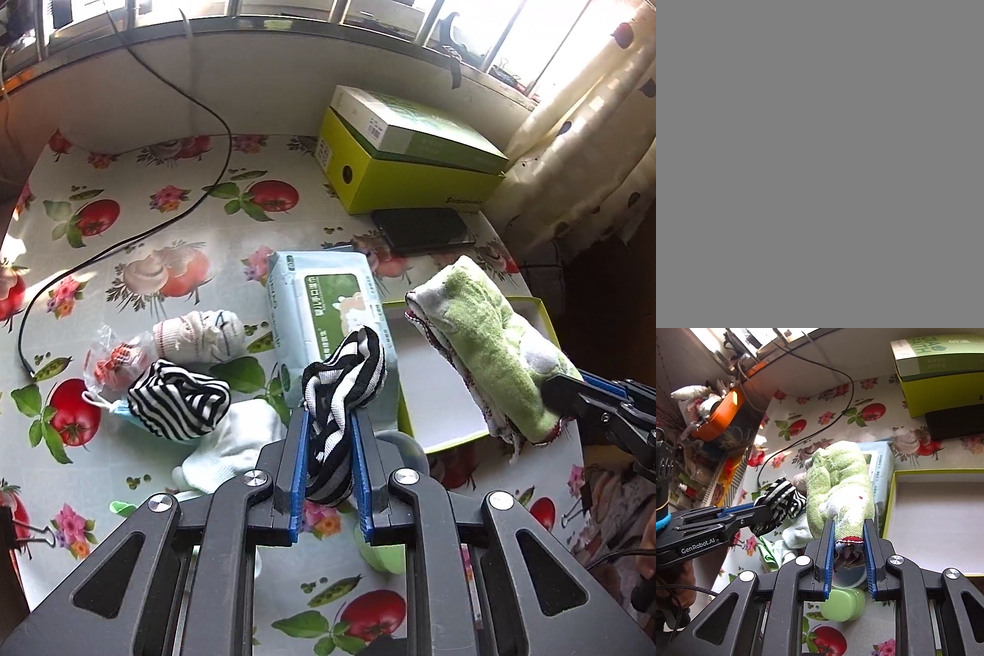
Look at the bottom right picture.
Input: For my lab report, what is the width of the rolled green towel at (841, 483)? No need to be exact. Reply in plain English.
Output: It measures about 5 centimeters.
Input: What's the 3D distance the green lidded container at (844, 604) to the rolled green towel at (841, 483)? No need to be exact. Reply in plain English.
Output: 17 centimeters
